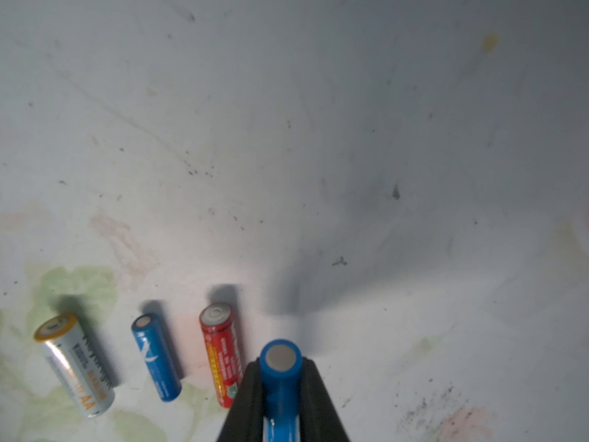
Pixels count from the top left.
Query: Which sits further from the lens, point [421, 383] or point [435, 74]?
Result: point [421, 383]
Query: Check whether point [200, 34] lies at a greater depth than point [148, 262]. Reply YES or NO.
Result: NO
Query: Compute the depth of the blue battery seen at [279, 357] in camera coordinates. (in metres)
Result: 0.081 metres
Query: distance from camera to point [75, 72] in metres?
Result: 0.070 metres
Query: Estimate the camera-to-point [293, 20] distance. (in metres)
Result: 0.072 metres
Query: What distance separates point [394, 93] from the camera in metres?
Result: 0.083 metres
